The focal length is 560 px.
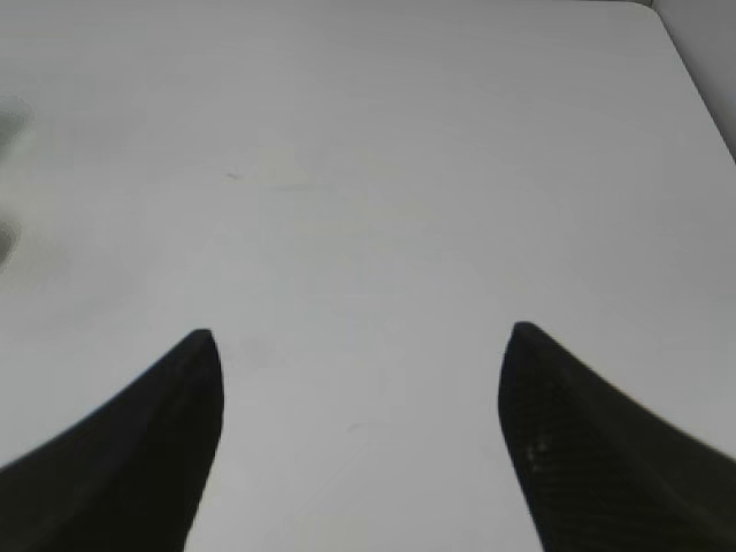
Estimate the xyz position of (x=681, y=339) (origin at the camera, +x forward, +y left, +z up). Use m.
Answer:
(0.353, -0.193, -0.053)

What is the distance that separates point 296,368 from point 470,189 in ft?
0.632

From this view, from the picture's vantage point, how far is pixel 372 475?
1.011 ft

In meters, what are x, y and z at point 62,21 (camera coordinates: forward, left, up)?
(0.588, 0.318, 0.242)

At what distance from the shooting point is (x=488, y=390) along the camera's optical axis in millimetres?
336

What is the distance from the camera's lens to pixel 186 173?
0.451m

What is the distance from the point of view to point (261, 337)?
361 millimetres

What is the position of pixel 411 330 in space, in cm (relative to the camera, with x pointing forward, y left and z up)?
(36.1, -2.6, -4.8)

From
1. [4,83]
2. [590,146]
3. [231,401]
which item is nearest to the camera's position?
[231,401]

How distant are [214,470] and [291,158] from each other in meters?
0.247

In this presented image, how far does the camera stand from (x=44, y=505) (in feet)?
0.202

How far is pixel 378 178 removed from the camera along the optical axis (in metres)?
0.443

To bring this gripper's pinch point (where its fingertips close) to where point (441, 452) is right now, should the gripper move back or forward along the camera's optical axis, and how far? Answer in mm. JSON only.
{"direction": "forward", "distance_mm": 193}

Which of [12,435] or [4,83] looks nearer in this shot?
[12,435]

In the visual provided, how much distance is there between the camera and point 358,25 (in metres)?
0.571

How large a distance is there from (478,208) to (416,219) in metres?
0.048

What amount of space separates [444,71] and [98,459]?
50.1 cm

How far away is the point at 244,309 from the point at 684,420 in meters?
0.272

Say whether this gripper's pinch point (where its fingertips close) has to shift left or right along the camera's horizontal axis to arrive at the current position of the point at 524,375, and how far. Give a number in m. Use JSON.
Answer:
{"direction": "right", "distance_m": 0.031}

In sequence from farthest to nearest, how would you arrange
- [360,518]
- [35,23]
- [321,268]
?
[35,23]
[321,268]
[360,518]

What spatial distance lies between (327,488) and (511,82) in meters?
0.379

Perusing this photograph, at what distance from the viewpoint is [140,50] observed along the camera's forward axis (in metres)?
0.554

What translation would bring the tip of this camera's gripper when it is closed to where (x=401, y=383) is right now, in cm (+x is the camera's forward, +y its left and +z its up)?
(21.8, -2.0, -5.2)

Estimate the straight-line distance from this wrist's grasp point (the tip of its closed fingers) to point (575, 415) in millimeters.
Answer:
46

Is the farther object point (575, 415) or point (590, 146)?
point (590, 146)

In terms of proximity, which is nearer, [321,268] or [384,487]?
[384,487]

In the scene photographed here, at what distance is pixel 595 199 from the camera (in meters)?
0.424
